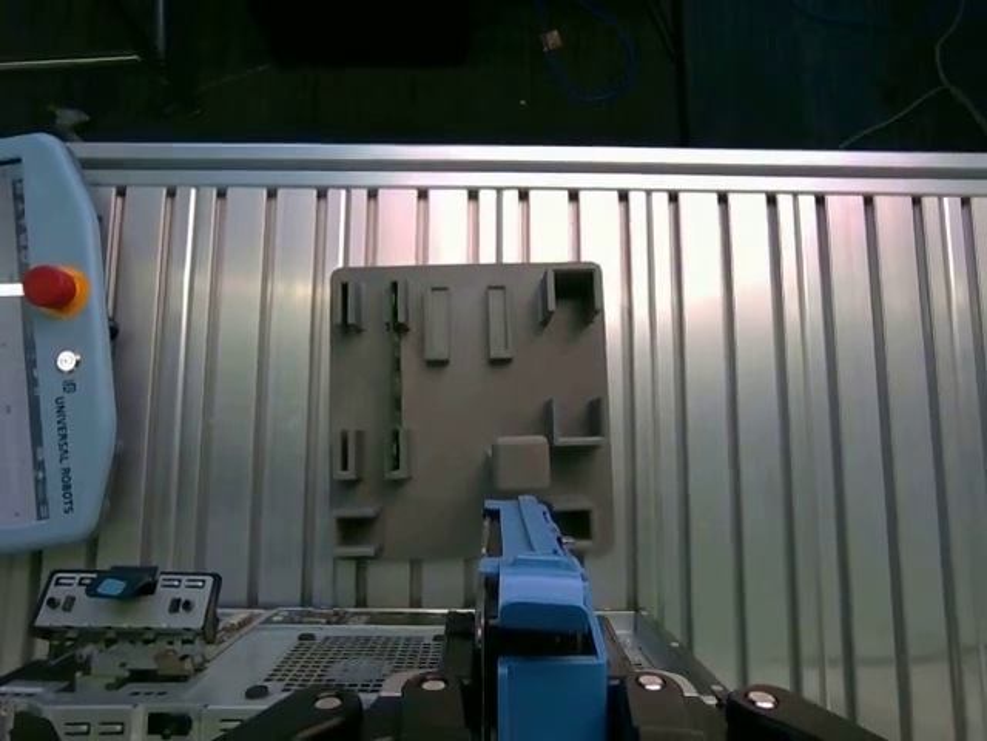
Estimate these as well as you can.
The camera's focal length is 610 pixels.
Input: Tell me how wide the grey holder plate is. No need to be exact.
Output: Probably around 20 centimeters.
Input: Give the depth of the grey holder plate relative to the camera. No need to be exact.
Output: The camera is 45 centimeters from the grey holder plate.
